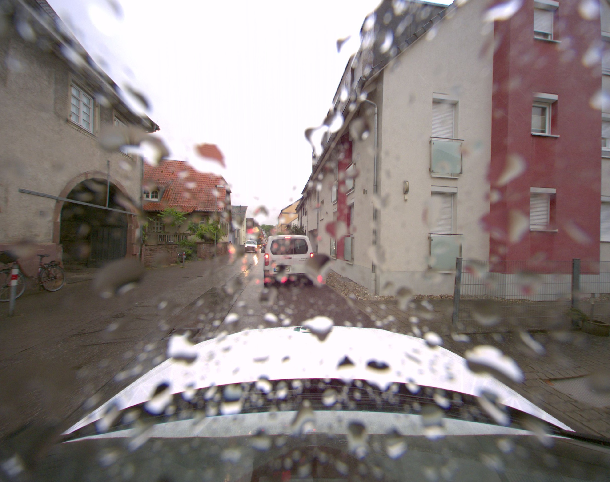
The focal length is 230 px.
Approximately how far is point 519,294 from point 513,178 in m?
3.36

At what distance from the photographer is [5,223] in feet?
17.8

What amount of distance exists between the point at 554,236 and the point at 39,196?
48.3ft

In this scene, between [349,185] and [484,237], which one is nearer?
[484,237]

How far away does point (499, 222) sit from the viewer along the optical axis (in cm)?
686

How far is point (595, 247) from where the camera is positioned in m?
7.70

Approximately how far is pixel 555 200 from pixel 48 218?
585 inches

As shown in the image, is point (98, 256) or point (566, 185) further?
point (98, 256)

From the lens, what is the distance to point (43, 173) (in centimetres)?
628

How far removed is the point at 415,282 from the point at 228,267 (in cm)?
1040

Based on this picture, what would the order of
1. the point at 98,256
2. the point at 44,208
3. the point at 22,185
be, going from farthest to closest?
the point at 98,256 → the point at 44,208 → the point at 22,185

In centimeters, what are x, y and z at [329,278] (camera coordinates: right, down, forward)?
(91, 168, 1011)

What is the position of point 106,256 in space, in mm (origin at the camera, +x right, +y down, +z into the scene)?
(-9176, 762, 10343)

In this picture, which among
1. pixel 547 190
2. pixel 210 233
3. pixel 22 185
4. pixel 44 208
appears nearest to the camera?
pixel 22 185

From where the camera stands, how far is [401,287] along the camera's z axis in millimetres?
6371

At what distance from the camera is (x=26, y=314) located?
4.37m

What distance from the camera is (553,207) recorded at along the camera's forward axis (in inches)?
272

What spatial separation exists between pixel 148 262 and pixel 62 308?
7.75 metres

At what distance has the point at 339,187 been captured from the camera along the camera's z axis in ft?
36.7

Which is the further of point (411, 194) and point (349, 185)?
point (349, 185)

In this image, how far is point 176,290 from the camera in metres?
7.00

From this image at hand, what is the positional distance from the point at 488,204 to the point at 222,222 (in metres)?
22.6

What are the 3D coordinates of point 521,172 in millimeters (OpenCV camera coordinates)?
(6231, -1956, 6711)
